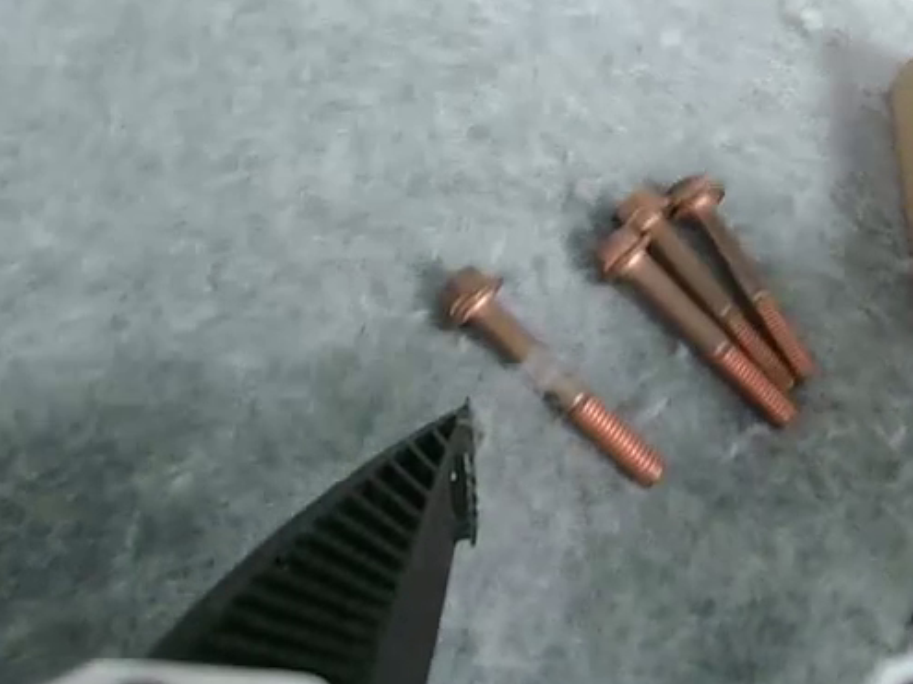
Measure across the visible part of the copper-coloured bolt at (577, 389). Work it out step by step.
Actual size: about 7.4 cm
Edge pixels: (451, 280), (663, 463)
Apparent size = sqrt((663 - 451)^2 + (463 - 280)^2) = 280 px
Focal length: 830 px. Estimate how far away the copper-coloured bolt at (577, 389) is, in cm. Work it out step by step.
Depth = focal length * actual size / apparent size = 830 * 7.4 / 280 = 21.9 cm
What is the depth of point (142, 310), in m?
0.200
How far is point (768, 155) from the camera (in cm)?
32.1
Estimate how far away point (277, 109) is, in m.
0.254
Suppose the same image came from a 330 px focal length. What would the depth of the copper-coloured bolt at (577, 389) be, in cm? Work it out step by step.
Depth = focal length * actual size / apparent size = 330 * 7.4 / 280 = 8.7 cm
